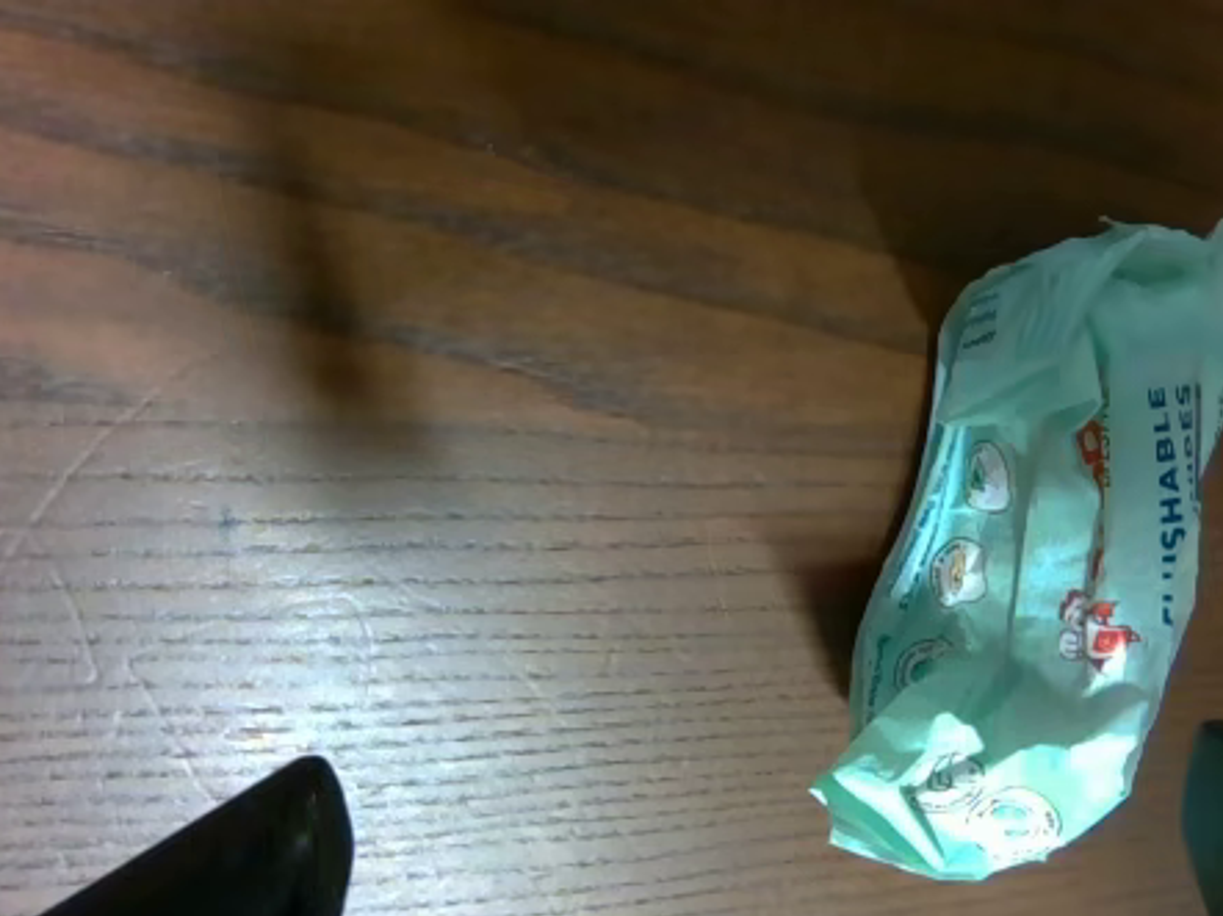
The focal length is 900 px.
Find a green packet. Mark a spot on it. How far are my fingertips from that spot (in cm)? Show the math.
Where the fingertips would meet: at (739, 823), depth: about 9.5 cm
Green packet: at (1030, 610), depth: about 14.4 cm
Forward = object depth - fingertip depth = 14.4 - 9.5 = 4.9 cm
Right of the fingertips: about 4.6 cm
Down from the fingertips: about -1.6 cm
Straight-line distance = sqrt(forward^2 + right^2 + down^2) = sqrt(4.9^2 + 4.6^2 + (-1.6)^2) = 6.9 cm
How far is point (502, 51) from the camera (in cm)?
12.5
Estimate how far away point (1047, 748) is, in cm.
13.7
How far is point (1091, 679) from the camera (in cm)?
13.5
